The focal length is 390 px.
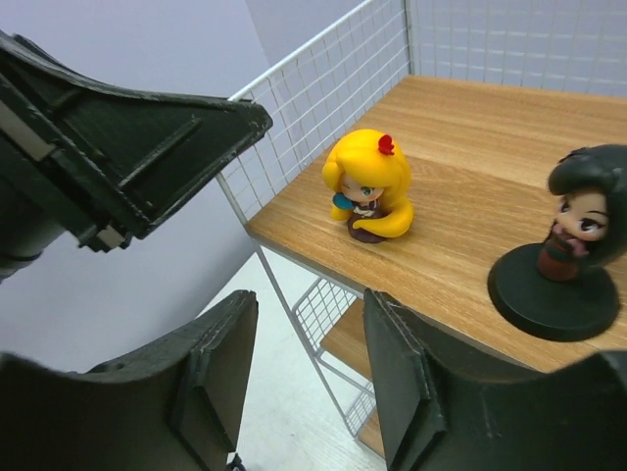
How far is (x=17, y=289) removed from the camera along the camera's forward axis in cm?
51.5

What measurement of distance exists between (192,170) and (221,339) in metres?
0.10

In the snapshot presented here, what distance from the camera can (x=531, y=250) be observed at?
16.4 cm

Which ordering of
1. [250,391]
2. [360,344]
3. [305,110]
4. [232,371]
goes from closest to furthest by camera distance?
[232,371]
[305,110]
[360,344]
[250,391]

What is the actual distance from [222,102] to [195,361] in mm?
136

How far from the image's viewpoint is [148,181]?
174 millimetres

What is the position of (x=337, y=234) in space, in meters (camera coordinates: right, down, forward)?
(0.014, 0.000, 0.204)

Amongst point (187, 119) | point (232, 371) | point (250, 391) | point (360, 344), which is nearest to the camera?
point (232, 371)

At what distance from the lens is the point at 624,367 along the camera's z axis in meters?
0.04

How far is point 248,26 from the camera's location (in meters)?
0.65

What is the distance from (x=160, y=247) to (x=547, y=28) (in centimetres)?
61.0

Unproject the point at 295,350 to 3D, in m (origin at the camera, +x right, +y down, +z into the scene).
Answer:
(-0.026, 0.190, 0.628)

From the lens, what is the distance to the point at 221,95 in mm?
657

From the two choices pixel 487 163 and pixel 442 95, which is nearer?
pixel 487 163

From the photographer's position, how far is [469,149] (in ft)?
0.74

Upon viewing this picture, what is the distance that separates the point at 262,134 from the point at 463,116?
138 millimetres

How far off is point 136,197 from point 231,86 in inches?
21.87

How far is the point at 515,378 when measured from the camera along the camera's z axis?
68 millimetres

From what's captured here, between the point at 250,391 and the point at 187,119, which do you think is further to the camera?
the point at 250,391

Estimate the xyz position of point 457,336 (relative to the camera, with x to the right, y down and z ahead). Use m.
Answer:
(0.058, 0.040, 0.152)

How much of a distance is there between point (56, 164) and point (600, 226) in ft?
0.67

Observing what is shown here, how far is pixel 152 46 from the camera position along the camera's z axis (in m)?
0.55

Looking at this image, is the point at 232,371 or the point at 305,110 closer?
the point at 232,371
